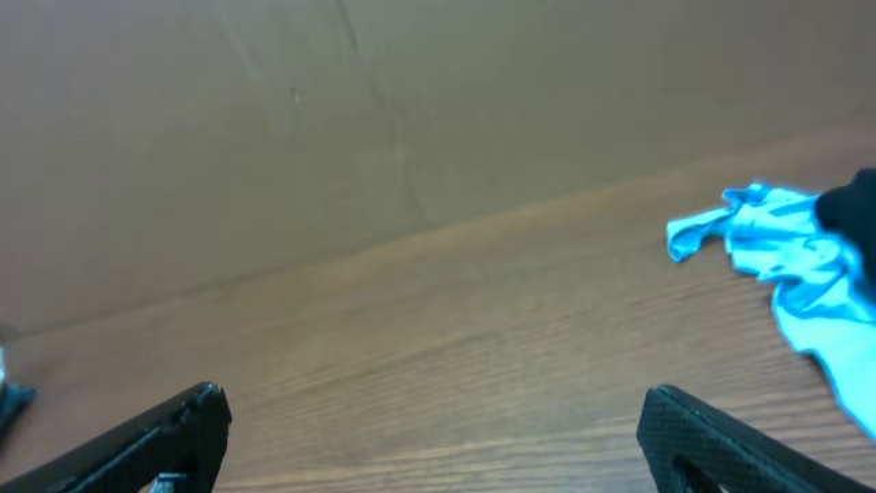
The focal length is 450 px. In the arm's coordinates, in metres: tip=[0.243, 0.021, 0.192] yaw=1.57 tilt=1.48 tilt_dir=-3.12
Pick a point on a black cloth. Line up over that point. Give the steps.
Black cloth: pixel (843, 204)
Where the gripper would land: below the image
Gap right in the image ≈ 0.282 m
Gap up in the image ≈ 0.250 m
Image right, in the arm's axes = (cos(yaw), sin(yaw)) = (cos(1.57), sin(1.57)) = (0.001, 1.000)
Image up, in the arm's axes = (-sin(yaw), cos(yaw)) = (-1.000, 0.001)
Move = gap right × image right + gap up × image up = 0.282 × (0.001, 1.000) + 0.250 × (-1.000, 0.001) = (-0.250, 0.282) m
Goal = tip + move = (0.243, 0.021) + (-0.250, 0.282) = (-0.007, 0.303) m
Distance to move = √((-0.250)² + 0.282²) = 0.377 m
Lined up already (within 0.02 m)? 0.377 ≥ 0.02, so no
